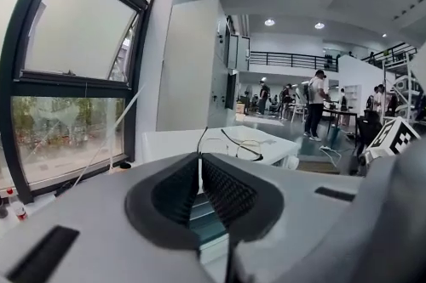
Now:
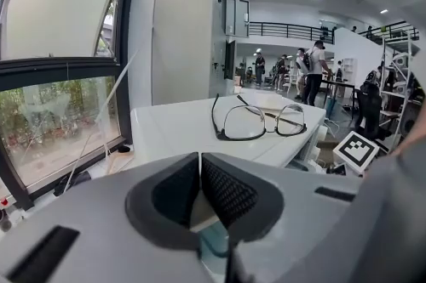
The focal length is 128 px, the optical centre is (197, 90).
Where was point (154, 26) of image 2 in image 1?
[164, 60]
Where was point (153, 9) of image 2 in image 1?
[165, 45]
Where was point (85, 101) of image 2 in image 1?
[92, 115]
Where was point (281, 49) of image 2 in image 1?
[286, 78]
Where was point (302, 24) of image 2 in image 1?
[306, 53]
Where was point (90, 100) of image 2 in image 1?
[97, 115]
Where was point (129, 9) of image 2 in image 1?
[143, 42]
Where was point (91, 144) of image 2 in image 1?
[95, 157]
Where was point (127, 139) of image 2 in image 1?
[129, 157]
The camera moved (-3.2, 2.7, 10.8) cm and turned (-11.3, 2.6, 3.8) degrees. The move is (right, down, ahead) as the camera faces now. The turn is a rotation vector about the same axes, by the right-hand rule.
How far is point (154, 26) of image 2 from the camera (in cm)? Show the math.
Match in image 1: (164, 60)
Lens distortion: too large to triangulate
Estimated depth ≈ 80.1 cm
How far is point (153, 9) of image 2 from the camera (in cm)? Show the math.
Match in image 1: (165, 45)
Lens distortion: too large to triangulate
Estimated depth ≈ 78.4 cm
